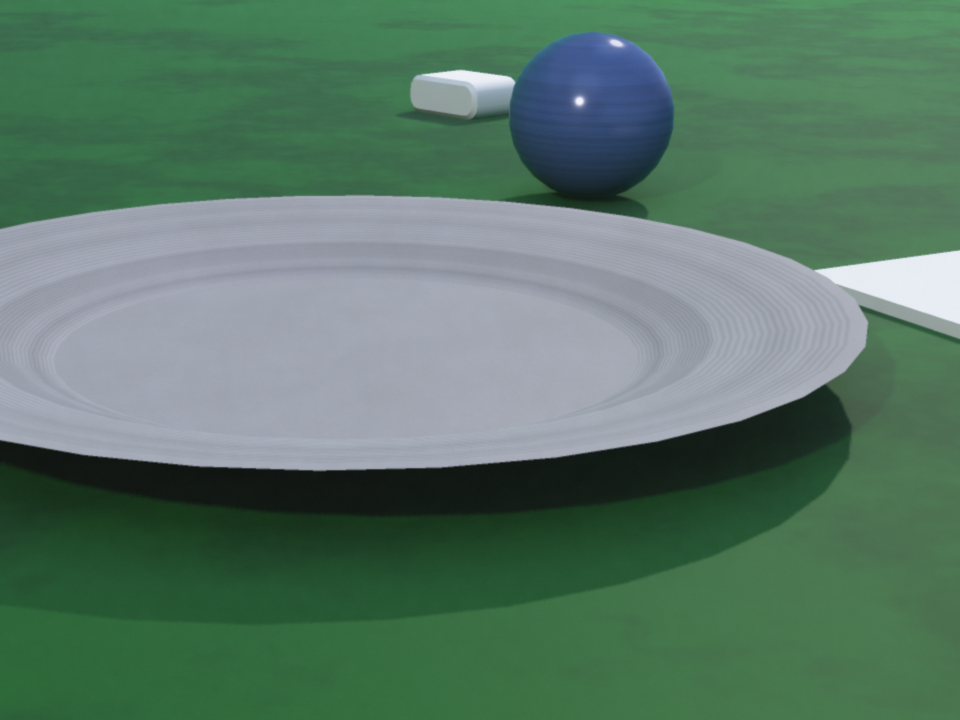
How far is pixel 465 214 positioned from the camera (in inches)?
17.91

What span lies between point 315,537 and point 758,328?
0.396 ft

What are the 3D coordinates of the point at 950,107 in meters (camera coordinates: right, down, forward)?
(0.201, -0.108, 0.750)

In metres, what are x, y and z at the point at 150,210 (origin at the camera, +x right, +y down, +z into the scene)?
(-0.084, -0.038, 0.447)

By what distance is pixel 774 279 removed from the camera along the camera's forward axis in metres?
0.391

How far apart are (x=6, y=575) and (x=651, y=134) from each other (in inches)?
12.01

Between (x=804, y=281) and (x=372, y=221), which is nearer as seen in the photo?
(x=804, y=281)

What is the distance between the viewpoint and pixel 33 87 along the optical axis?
0.767m

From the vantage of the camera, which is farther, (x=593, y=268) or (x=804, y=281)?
(x=593, y=268)

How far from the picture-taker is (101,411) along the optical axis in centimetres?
31.9

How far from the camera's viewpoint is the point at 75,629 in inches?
9.69

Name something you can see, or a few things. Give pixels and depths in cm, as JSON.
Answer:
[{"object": "ball", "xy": [591, 115], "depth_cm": 51.7}, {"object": "plate", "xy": [396, 332], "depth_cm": 38.1}]

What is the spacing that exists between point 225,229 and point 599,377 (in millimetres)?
131

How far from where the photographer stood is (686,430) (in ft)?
0.936

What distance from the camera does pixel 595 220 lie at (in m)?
0.445

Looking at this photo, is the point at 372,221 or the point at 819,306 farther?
the point at 372,221

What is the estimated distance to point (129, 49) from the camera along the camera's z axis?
2.978 ft

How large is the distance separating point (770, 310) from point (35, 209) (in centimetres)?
24.6
